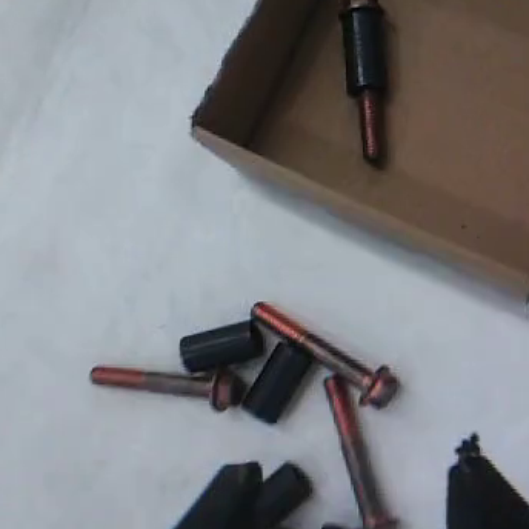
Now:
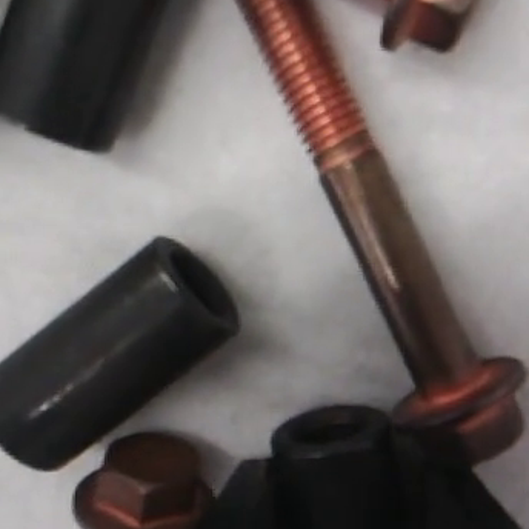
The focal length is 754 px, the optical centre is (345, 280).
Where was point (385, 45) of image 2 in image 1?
[363, 406]
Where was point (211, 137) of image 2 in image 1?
[310, 424]
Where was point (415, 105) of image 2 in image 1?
[377, 423]
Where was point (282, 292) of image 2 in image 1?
[326, 482]
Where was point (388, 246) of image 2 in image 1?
[358, 470]
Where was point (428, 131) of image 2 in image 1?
[381, 432]
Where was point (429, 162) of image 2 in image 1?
[380, 442]
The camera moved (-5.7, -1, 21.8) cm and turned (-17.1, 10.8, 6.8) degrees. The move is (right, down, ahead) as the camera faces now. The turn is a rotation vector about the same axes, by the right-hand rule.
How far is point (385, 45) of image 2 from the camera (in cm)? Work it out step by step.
Match in image 1: (363, 406)
Lens distortion: small
Corrected for the turn = (363, 406) rotated by (17.1, -10.8, -6.8) degrees = (221, 185)
Shift in x = 221 - 385 = -164 px
Pixels from centre = 221 - 345 = -124 px
Depth = (focal length · move right - pixels from centre · move ahead) / shift = (754 · (-5.7) - (-124) · 21.8) / (-164) = (-4297.8 - (-2703.2)) / (-164) = -1594.6 / (-164) = 9.7 cm
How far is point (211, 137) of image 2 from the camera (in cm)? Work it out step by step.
Match in image 1: (310, 424)
Lens distortion: small
Corrected for the turn = (310, 424) rotated by (17.1, -10.8, -6.8) degrees = (169, 209)
Shift in y = 209 - 137 = 72 px
Pixels from centre = 209 - 280 = -71 px
Depth = (focal length · move down - pixels from centre · move ahead) / shift = (754 · (-1) - (-71) · 21.8) / 72 = (-754 - (-1547.8)) / 72 = 793.8 / 72 = 11.0 cm
